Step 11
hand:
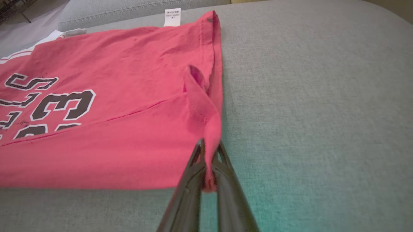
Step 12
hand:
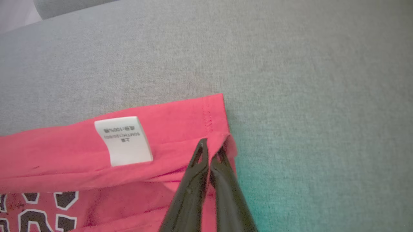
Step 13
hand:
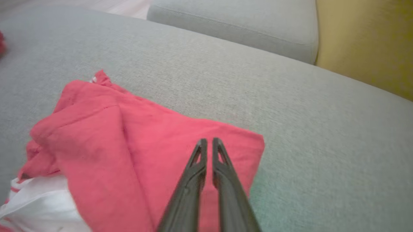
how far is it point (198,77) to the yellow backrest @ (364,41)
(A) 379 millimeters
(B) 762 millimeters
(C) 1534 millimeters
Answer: (A) 379 millimeters
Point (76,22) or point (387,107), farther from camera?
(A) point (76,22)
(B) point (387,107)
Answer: (A) point (76,22)
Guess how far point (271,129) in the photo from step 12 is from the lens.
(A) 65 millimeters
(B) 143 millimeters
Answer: (B) 143 millimeters
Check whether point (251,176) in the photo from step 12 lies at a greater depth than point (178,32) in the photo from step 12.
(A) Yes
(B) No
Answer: (B) No
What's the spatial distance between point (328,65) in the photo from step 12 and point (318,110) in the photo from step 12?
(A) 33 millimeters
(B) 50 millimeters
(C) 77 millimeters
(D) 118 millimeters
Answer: (B) 50 millimeters
